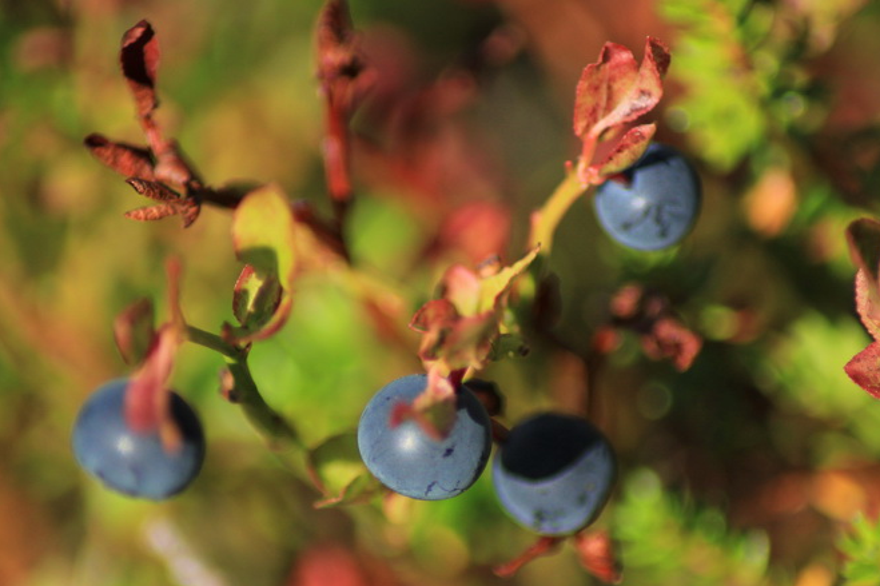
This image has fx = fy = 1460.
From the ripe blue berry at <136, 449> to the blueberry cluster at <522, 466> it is 1 inch.
